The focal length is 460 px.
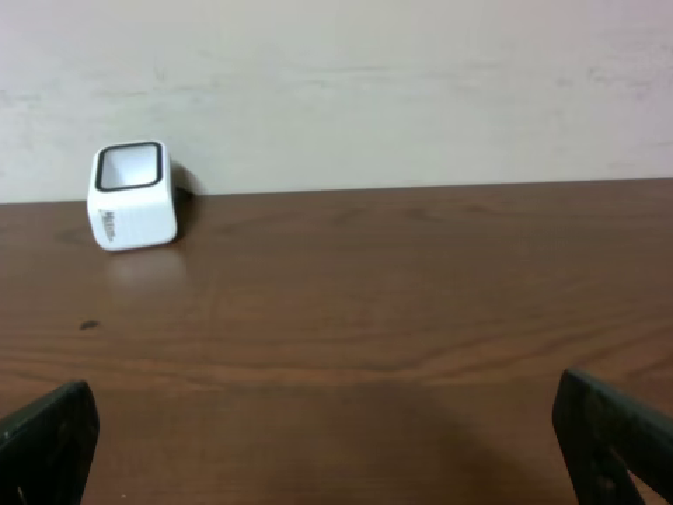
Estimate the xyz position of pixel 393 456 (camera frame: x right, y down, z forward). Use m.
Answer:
(0.033, 0.121, 0.271)

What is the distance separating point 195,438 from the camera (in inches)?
11.19

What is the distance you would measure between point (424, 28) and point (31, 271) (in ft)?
1.63

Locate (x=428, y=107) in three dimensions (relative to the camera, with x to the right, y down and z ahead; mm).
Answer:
(110, -174, 549)

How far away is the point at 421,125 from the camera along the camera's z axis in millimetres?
562

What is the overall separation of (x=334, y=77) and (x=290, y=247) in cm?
21.0

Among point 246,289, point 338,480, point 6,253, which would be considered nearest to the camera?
point 338,480

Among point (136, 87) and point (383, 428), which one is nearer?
point (383, 428)

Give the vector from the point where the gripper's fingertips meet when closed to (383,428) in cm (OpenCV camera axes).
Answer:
(3.4, 7.6, 19.2)

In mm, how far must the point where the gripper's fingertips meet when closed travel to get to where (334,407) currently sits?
218

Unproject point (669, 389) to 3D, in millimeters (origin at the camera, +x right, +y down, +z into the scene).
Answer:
(220, 90, 308)

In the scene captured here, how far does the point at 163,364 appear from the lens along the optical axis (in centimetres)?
34.1

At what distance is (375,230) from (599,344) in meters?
0.24

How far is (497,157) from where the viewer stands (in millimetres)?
584

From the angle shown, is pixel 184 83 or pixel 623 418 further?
pixel 184 83

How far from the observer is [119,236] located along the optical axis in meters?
0.47

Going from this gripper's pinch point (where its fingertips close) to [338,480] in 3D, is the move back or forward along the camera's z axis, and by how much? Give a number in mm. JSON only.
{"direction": "forward", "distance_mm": 164}

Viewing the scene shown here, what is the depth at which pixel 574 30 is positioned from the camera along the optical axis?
506 mm

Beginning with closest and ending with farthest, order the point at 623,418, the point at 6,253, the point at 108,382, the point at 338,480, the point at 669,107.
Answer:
the point at 623,418 → the point at 338,480 → the point at 108,382 → the point at 6,253 → the point at 669,107

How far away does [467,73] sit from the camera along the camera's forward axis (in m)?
0.53

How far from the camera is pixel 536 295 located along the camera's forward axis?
39.9cm

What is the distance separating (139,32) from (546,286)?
504mm

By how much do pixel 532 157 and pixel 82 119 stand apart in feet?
1.87

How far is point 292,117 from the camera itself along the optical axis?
1.817 ft

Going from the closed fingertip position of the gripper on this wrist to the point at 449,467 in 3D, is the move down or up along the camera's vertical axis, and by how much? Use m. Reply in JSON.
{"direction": "down", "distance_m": 0.089}

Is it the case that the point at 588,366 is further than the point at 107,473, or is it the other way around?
the point at 588,366

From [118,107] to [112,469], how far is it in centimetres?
43.7
